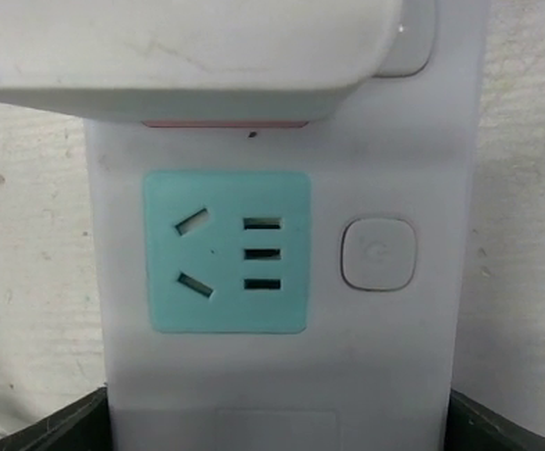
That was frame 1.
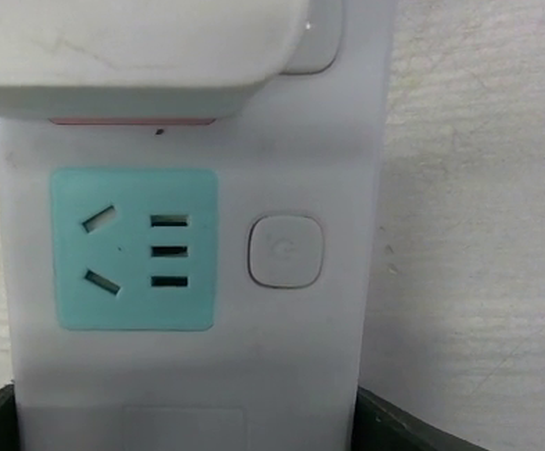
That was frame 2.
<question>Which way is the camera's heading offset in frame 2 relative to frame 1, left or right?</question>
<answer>right</answer>
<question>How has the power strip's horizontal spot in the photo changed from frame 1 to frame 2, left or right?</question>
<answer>left</answer>
